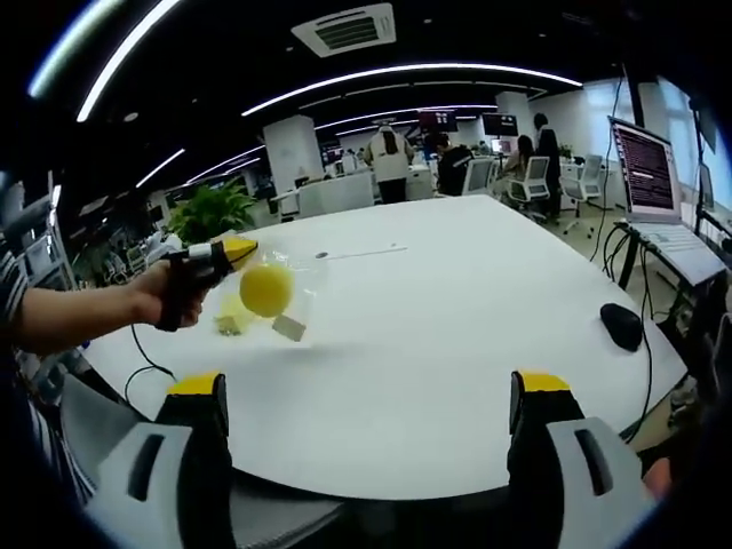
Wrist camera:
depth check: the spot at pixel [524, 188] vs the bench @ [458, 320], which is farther the spot at pixel [524, 188]
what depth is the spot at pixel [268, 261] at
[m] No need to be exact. approx. 0.3 metres
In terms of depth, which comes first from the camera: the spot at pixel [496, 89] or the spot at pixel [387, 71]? the spot at pixel [387, 71]
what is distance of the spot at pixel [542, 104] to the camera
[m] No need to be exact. approx. 3.1 metres
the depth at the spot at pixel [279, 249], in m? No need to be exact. approx. 0.8 metres
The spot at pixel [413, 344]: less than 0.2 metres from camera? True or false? false
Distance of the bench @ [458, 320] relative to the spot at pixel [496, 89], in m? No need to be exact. approx. 5.9 metres
